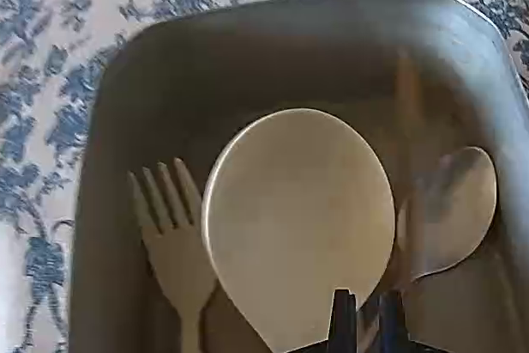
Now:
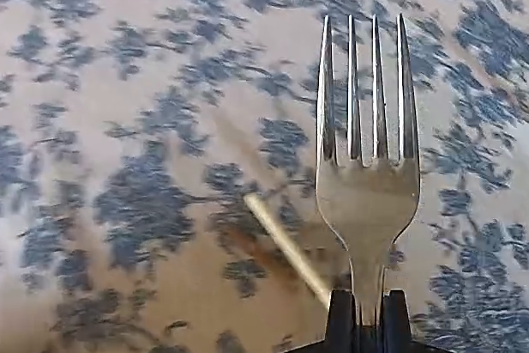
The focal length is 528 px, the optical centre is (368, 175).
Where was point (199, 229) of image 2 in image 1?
out of view
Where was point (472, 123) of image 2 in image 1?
out of view
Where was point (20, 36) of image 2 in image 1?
out of view
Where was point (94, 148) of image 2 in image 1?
out of view
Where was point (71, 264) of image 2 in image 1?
out of view
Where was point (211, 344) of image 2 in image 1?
out of view
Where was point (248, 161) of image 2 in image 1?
out of view
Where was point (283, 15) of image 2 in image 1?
out of view
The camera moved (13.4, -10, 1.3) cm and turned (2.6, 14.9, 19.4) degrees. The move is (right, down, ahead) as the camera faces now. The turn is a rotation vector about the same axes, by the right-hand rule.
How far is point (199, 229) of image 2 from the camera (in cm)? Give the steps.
Same point in image 1: out of view, so can't triangulate
Estimated depth ≈ 23.6 cm
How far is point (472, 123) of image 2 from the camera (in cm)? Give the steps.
Same point in image 1: out of view, so can't triangulate
Estimated depth ≈ 28.1 cm
